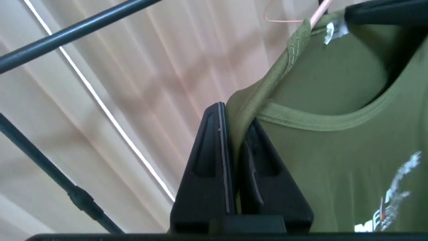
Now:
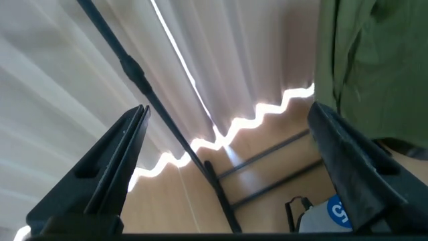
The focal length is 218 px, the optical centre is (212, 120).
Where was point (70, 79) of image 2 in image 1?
[31, 202]
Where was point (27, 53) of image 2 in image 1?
out of view
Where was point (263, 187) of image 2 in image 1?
out of view
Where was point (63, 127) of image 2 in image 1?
out of view
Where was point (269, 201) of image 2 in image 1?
out of view
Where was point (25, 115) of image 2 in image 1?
out of view
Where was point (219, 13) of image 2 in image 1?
[175, 127]
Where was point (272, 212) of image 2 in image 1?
out of view
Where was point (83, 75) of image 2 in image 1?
[46, 196]
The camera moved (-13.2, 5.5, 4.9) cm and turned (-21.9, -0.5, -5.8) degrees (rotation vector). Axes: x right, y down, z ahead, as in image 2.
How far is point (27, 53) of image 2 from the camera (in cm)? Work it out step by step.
In image 1: out of view, so can't triangulate
Depth by eye ≈ 55.3 cm
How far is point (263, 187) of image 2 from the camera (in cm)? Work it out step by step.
In image 1: out of view, so can't triangulate
Depth by eye ≈ 101.8 cm
